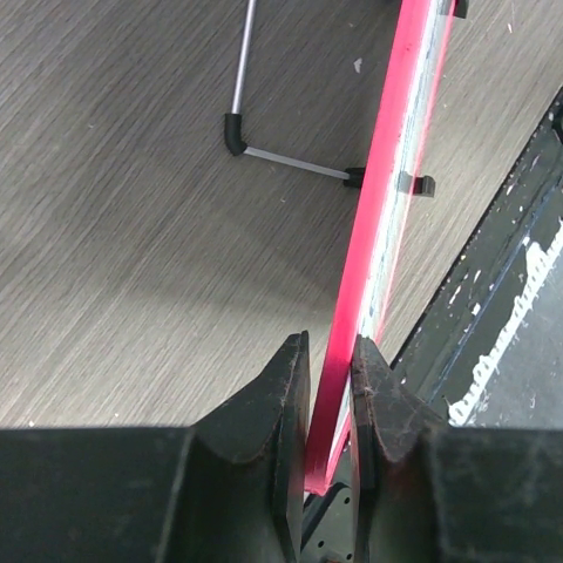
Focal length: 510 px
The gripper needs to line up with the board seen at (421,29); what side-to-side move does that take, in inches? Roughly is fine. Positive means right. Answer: 1
